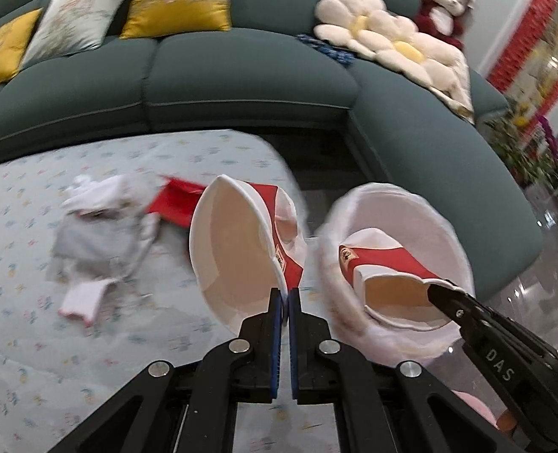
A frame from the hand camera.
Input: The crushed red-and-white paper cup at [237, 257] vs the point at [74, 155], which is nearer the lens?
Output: crushed red-and-white paper cup at [237, 257]
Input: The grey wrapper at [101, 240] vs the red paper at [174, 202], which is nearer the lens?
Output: grey wrapper
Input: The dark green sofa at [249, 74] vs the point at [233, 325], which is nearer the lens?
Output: point at [233, 325]
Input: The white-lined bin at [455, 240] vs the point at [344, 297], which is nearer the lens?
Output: point at [344, 297]
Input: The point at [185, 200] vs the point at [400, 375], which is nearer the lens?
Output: point at [400, 375]
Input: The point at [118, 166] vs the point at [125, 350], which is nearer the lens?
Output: point at [125, 350]
